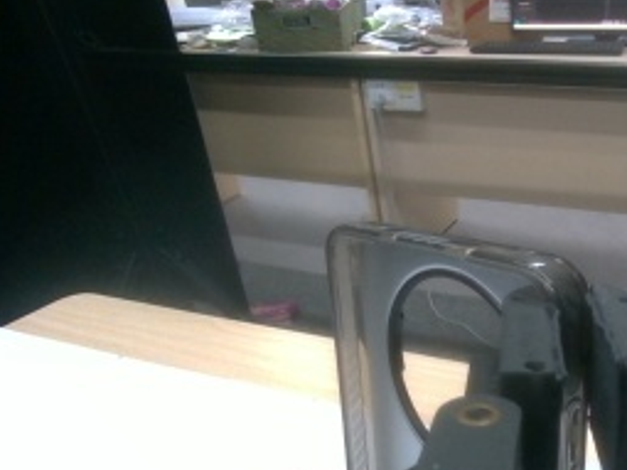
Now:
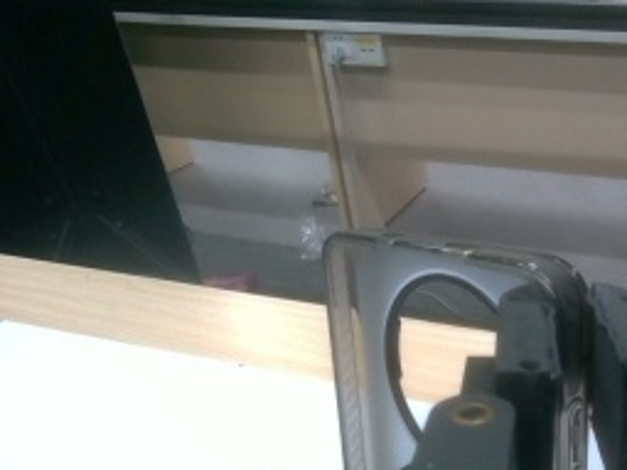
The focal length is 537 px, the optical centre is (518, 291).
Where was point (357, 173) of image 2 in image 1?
[394, 208]
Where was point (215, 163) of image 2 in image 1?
[260, 196]
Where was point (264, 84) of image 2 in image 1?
[311, 127]
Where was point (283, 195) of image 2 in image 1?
[323, 226]
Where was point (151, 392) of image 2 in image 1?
[242, 411]
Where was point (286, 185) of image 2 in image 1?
[326, 217]
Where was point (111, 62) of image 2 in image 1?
[182, 113]
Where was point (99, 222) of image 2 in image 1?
[161, 253]
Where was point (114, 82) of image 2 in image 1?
[183, 130]
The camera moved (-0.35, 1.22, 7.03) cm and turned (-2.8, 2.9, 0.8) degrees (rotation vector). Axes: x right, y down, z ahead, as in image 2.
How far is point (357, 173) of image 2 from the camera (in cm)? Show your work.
Match in image 1: (394, 208)
Lens distortion: small
Corrected for the turn = (394, 208) rotated by (2.8, -2.9, -0.8) degrees = (362, 182)
Parallax in y = 182 - 173 = 9 px, too small to triangulate
Depth by eye ≈ 173.0 cm
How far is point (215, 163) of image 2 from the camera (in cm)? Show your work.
Match in image 1: (260, 196)
Lens distortion: small
Corrected for the turn = (260, 196) rotated by (2.8, -2.9, -0.8) degrees = (221, 170)
Parallax in y = 170 - 163 = 7 px, too small to triangulate
Depth by eye ≈ 234.0 cm
